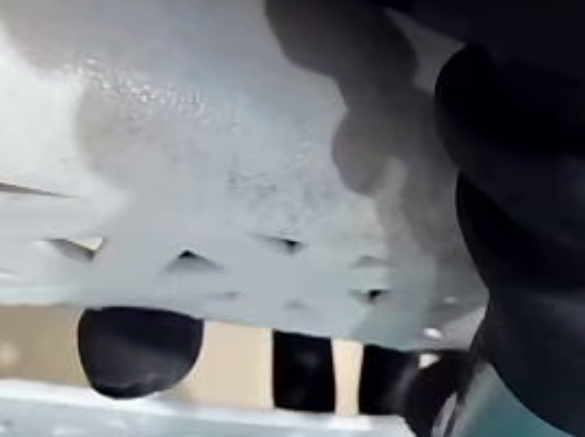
[INFO] the basket at pixel column 83, row 90 distance from lens: 6.4 centimetres
[INFO] pixel column 346, row 253 distance from lens: 8.2 centimetres
[INFO] pixel column 198, row 272 distance from lens: 8.5 centimetres
[INFO] pixel column 201, row 85 distance from lens: 6.6 centimetres
[INFO] pixel column 18, row 248 distance from lens: 8.0 centimetres
